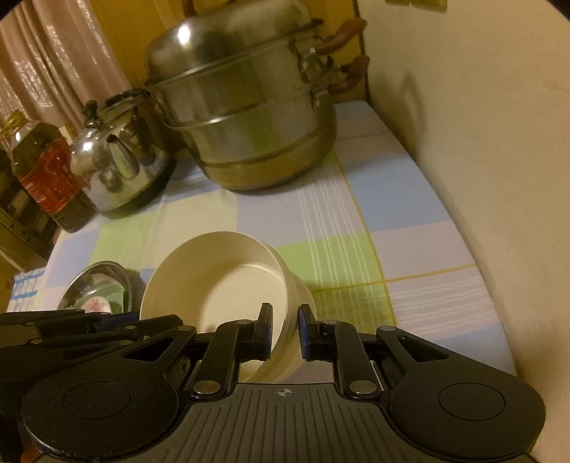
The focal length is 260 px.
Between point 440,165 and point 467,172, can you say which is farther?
point 440,165

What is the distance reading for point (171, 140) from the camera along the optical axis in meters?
0.543

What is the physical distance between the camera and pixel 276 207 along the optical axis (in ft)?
1.284

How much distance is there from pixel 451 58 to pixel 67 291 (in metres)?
0.670

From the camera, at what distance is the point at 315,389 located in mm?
57

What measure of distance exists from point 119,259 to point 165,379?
0.457m

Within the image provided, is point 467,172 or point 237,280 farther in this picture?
point 467,172

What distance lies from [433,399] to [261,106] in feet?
1.068

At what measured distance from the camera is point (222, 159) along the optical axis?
1.161 ft

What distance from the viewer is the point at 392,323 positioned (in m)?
0.250

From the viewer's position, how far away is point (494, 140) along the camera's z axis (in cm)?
18.3

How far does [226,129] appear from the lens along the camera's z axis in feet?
1.033

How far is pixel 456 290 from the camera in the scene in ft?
0.810

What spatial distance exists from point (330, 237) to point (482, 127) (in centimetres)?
22.9

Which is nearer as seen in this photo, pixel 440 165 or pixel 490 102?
pixel 490 102

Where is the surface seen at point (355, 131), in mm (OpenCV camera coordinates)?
(138, -218, 460)

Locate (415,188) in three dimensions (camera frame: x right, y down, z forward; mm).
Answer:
(191, -83, 345)

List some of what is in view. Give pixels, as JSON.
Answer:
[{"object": "oil bottle", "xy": [46, 177]}]
